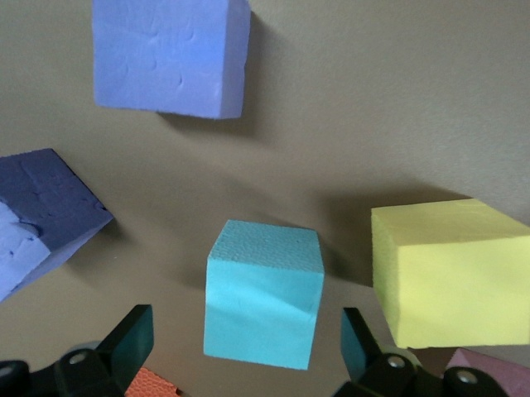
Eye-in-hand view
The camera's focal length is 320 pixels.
Measured from the gripper's fingertips, which is closer: the light blue block at column 266, row 268 or the pink block at column 510, row 375?
light blue block
Is the yellow block at column 451, row 260 within 180 mm of the gripper fingertips along a straight line? (yes/no)
yes
